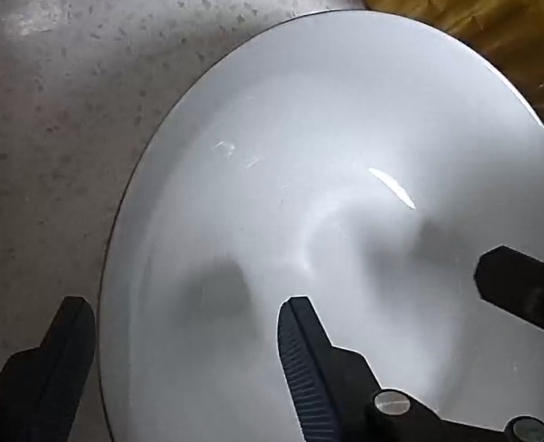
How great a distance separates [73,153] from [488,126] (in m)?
0.154

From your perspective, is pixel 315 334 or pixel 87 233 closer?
pixel 315 334

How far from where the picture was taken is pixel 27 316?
14.4 cm

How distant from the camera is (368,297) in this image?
0.621 feet

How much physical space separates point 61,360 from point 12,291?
0.241ft

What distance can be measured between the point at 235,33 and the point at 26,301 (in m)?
0.134

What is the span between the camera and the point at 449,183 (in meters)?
0.185

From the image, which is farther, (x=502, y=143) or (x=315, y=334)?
(x=502, y=143)

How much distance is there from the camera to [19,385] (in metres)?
0.073

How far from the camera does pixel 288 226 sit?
0.576 feet

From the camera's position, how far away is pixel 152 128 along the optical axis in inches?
6.64

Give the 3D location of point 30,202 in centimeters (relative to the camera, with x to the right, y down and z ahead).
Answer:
(-8.2, -0.6, 15.0)

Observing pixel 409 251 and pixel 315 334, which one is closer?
pixel 315 334

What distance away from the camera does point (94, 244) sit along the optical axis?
6.12 inches

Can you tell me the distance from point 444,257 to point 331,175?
2.55 inches

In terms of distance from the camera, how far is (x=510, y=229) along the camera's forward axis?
0.180 meters

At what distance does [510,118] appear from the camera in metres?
0.165

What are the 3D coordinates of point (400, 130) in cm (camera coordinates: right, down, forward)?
(4.8, -3.3, 17.3)

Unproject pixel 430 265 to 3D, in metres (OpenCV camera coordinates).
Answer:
(0.068, 0.019, 0.199)

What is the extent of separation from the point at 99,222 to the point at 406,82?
116 millimetres

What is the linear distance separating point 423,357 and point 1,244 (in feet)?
0.553
